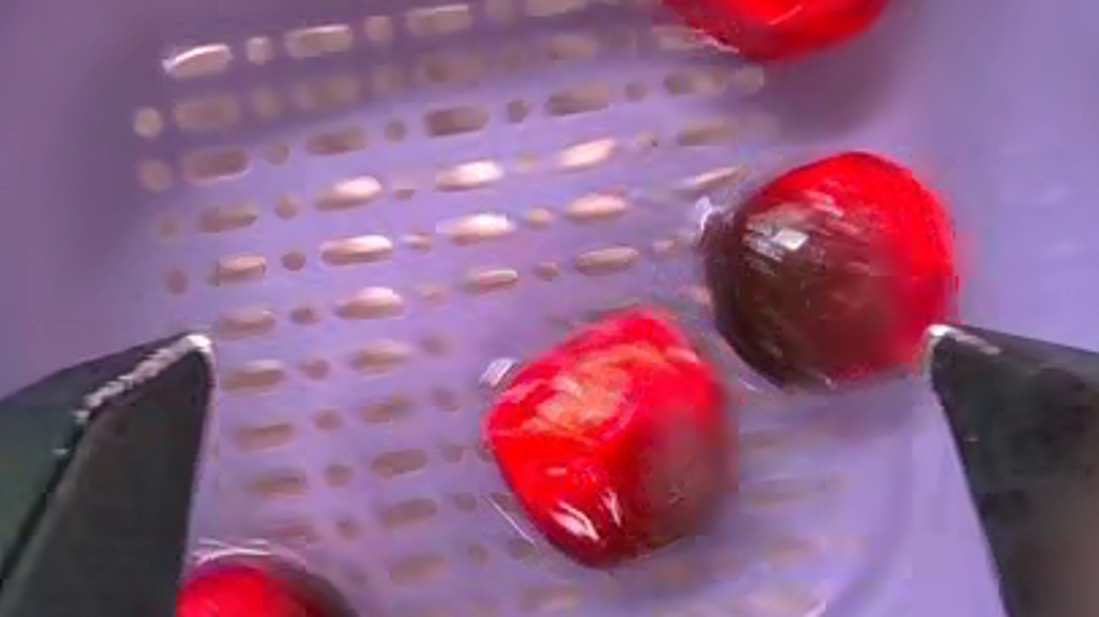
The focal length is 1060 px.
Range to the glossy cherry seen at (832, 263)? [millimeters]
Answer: Somewhere near 135 mm.
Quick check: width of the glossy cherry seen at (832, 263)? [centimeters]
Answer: 3.2 cm
